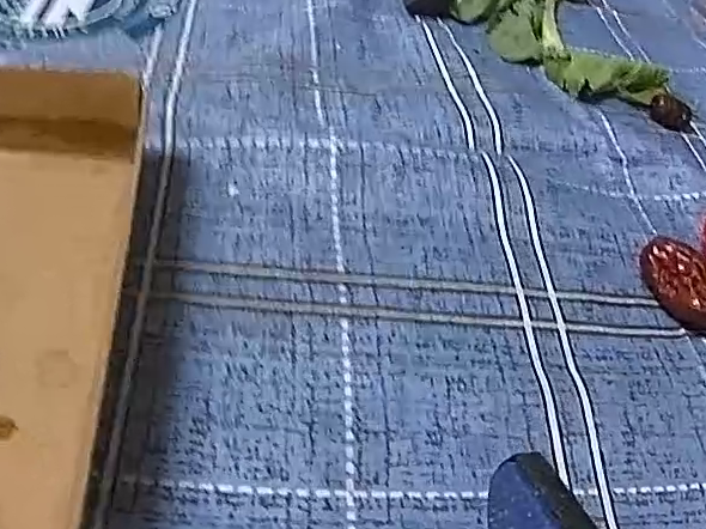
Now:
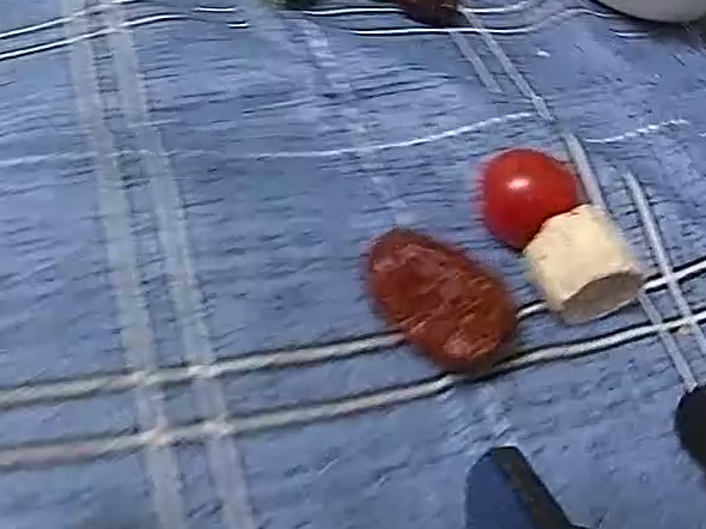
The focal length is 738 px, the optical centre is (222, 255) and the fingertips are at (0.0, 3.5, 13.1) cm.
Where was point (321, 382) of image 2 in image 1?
[615, 315]
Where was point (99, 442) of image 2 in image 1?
[495, 320]
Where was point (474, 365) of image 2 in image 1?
[700, 321]
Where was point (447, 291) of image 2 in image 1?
[690, 271]
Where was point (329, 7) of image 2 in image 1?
[605, 105]
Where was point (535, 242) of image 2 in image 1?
out of view
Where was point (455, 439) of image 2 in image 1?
[689, 361]
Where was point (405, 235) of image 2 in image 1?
[665, 239]
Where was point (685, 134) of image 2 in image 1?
out of view
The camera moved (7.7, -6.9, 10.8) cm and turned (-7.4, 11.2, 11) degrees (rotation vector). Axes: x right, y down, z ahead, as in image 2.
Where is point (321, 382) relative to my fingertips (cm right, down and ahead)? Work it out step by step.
Same point in image 1: (615, 315)
Lens distortion: large, but it has little effect on this depth
Corrected for the turn = (615, 315) rotated by (7.4, -11.2, -11) degrees = (442, 162)
Parallax in y = 162 - 382 = -220 px
Pixels from centre = 162 - 255 = -93 px
Depth = (focal length * move down - pixels from centre * move ahead) / parallax = (738 * (-6.9) - (-93) * 10.8) / (-220) = (-5092.2 - (-1004.4)) / (-220) = -4087.8 / (-220) = 18.6 cm
Right of the camera = (x - centre x) * depth / focal length = (321 - 222) * 18.6 / 738 = 2.5 cm
Down from the camera = (y - centre y) * depth / focal length = (382 - 255) * 18.6 / 738 = 3.2 cm
From the fingertips = (right, down, depth) - fingertips = (2.5, 3.2, 18.6) - (0.0, 3.5, 13.1) = (2.5, -0.3, 5.5) cm
Is that point where the fingertips would close? no
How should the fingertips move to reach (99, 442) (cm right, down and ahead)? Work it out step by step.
Same point in image 1: (495, 320)
Lens distortion: large, but it has little effect on this depth
Corrected for the turn = (495, 320) rotated by (7.4, -11.2, -11) degrees = (339, 187)
Parallax in y = 187 - 442 = -255 px
Pixels from centre = 187 - 255 = -68 px
Depth = (focal length * move down - pixels from centre * move ahead) / parallax = (738 * (-6.9) - (-68) * 10.8) / (-255) = (-5092.2 - (-734.4)) / (-255) = -4357.8 / (-255) = 17.1 cm
Right of the camera ~ -2.9 cm
Down from the camera ~ 4.5 cm
From the fingertips = (right, down, depth) - fingertips = (-2.9, 4.5, 17.1) - (0.0, 3.5, 13.1) = (-2.9, 1.0, 4.0) cm
Is that point where the fingertips would close? no
